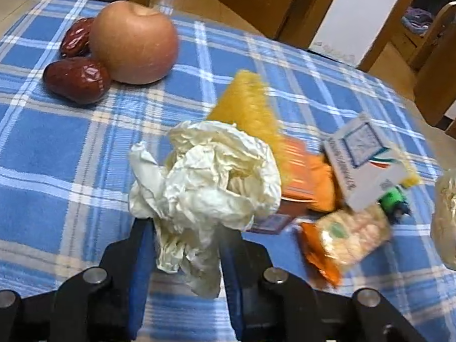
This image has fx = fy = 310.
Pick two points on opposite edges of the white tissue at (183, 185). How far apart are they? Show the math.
Actual size: about 5.1 cm
Opposite edges: (131, 149), (245, 228)
Size in the image = sqrt((245 - 131)^2 + (228 - 149)^2) = 139 px
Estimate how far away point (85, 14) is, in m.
0.324
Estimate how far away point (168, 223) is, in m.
0.106
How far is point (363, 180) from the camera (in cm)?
18.5
